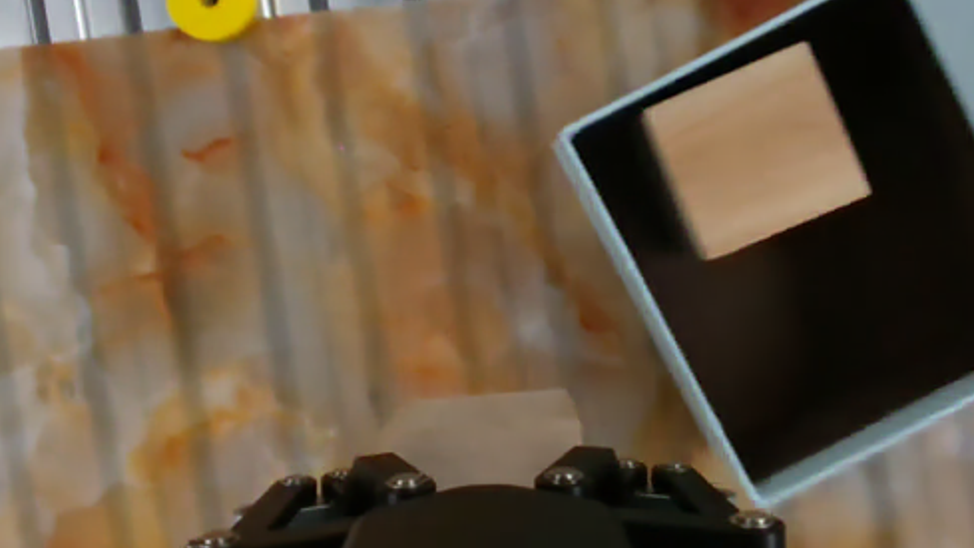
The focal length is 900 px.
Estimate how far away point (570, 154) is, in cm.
30.6
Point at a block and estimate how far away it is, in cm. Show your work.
Position in the image: (751, 144)
Endpoints: (669, 188), (840, 116)
Size in pixels = sqrt((840 - 669)^2 + (188 - 116)^2) = 186 px
True size ≈ 6.3 cm
Depth = focal length * true size / size in pixels = 900 * 6.3 / 186 = 30.5 cm
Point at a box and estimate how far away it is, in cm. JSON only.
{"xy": [835, 331], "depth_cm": 31.8}
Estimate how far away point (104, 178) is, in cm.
38.1
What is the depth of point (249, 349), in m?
0.381
